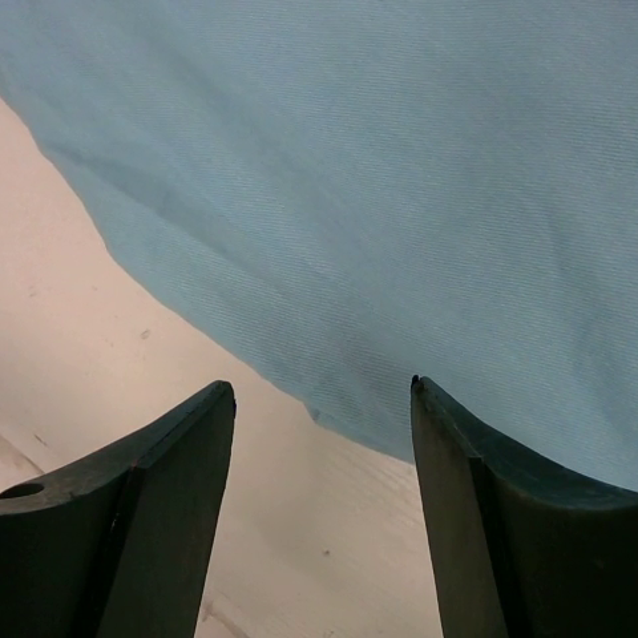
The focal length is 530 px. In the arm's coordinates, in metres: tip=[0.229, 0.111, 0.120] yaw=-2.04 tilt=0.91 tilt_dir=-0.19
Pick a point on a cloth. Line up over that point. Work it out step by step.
Cloth: at (495, 198)
Spot straight below the gripper: (399, 361)
Gap right in the picture: about 0.042 m
Gap up in the picture: about 0.070 m
Picture right, in the arm's axes = (cos(yaw), sin(yaw)) = (cos(-2.04), sin(-2.04)) = (-0.452, -0.892)
Picture up, in the arm's axes = (-sin(yaw), cos(yaw)) = (0.892, -0.452)
Move = gap right * picture right + gap up * picture up = 0.042 * (-0.452, -0.892) + 0.070 * (0.892, -0.452) = (0.043, -0.069) m
Goal = tip + move = (0.229, 0.111) + (0.043, -0.069) = (0.272, 0.042) m
Distance to move = sqrt(0.043^2 + (-0.069)^2) = 0.081 m
Already lined up (within 0.02 m)? 0.081 >= 0.02, so no
